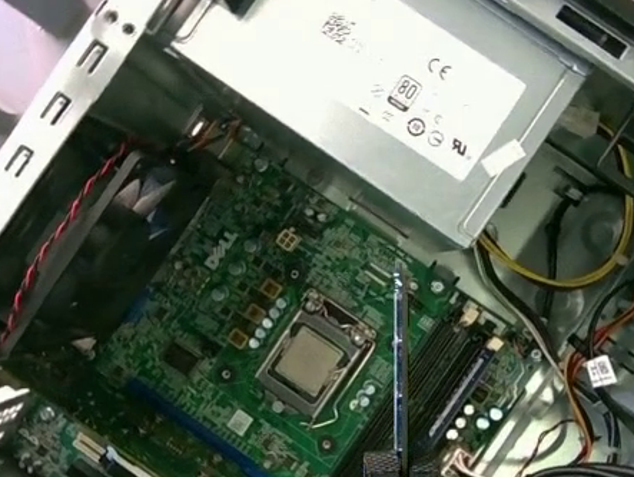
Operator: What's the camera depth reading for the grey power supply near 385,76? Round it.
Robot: 0.21 metres
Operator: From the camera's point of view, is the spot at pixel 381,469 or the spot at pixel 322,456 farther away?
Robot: The spot at pixel 322,456
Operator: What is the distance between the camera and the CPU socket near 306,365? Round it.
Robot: 0.34 metres
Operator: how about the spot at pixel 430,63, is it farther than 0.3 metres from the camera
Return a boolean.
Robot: False
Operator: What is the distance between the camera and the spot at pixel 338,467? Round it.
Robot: 0.34 metres
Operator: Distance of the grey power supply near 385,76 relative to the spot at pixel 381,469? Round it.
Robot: 0.14 metres
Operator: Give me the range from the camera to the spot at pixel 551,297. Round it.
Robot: 0.34 metres
